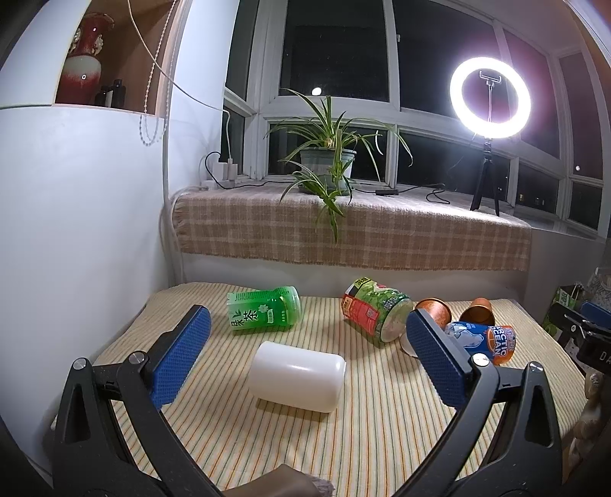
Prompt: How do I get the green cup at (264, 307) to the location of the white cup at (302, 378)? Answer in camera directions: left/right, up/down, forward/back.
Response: right 6.2 cm, down 3.4 cm, back 14.5 cm

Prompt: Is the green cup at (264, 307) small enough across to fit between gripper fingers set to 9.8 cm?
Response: yes

